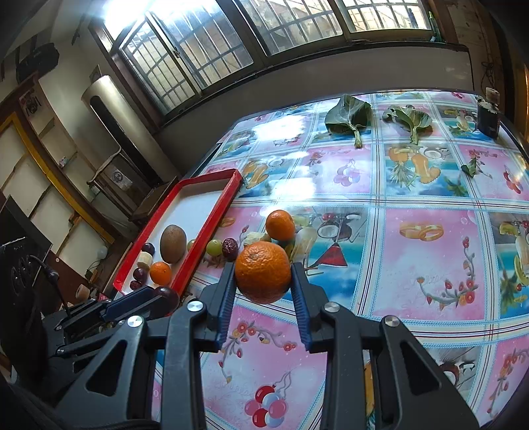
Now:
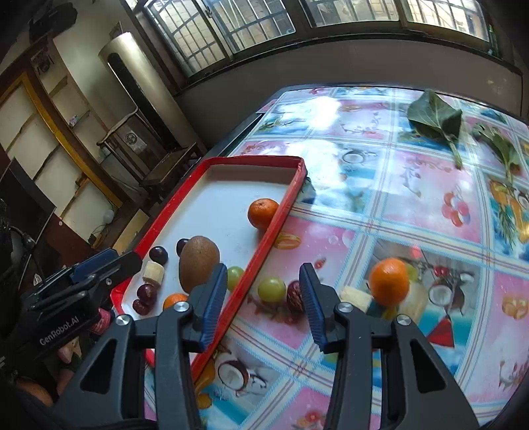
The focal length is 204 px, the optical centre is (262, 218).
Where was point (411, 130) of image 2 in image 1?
[325, 131]
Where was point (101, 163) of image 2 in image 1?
[92, 202]
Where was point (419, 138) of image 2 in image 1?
[330, 136]
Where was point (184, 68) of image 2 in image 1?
[160, 107]
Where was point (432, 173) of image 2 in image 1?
[332, 157]
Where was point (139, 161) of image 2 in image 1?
[127, 198]
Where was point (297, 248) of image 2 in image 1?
[232, 224]
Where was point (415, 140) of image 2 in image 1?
[326, 138]
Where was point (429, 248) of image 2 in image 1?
[319, 204]
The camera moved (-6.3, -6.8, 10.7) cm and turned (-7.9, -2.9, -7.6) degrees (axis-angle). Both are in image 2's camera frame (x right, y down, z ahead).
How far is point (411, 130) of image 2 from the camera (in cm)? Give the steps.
Match in image 1: (325, 131)
Lens distortion: too large to triangulate
Depth by eye ~ 23.4 cm
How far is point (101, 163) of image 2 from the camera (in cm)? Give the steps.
Match in image 1: (92, 202)
Lens distortion: too large to triangulate
Depth by eye ~ 133.8 cm
